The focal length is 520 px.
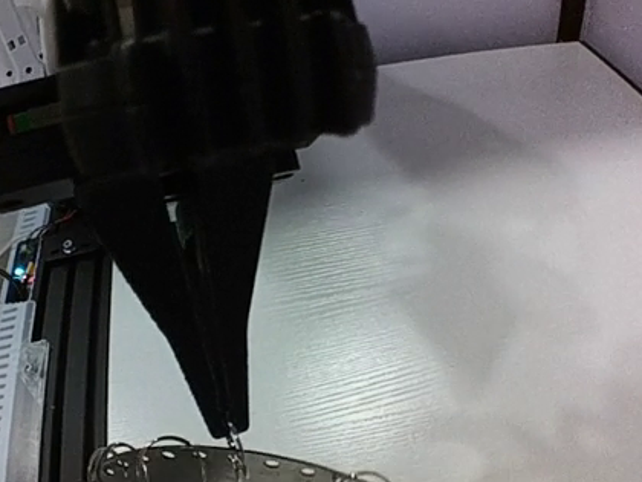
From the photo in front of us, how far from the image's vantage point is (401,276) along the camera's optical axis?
452 mm

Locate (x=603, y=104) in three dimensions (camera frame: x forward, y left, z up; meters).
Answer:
(0.616, -0.380, 0.177)

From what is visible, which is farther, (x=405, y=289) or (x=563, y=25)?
(x=563, y=25)

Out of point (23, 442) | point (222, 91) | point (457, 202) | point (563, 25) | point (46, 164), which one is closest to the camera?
point (222, 91)

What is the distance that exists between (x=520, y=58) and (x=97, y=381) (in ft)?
2.260

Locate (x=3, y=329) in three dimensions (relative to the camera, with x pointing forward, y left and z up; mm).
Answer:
(435, 304, -87)

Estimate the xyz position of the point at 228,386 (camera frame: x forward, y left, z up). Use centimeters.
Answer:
(13.3, 2.4, -3.8)

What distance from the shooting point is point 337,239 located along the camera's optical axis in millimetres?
487

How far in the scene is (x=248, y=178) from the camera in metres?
0.123

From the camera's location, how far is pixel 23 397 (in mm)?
384

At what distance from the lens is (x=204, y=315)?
128 millimetres

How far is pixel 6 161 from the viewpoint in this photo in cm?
10.3

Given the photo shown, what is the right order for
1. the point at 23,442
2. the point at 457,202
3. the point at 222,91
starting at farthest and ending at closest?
the point at 457,202 > the point at 23,442 > the point at 222,91

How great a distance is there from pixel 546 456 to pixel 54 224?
0.528m

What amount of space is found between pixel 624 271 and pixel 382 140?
298 millimetres

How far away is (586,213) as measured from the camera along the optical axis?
48.8cm

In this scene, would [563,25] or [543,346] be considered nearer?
[543,346]

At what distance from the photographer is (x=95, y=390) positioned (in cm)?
39.0

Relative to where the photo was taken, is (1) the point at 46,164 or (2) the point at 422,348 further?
(2) the point at 422,348

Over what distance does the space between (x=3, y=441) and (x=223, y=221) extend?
1.222 feet

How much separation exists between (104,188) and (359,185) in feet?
1.437

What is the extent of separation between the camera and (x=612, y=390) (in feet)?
1.180
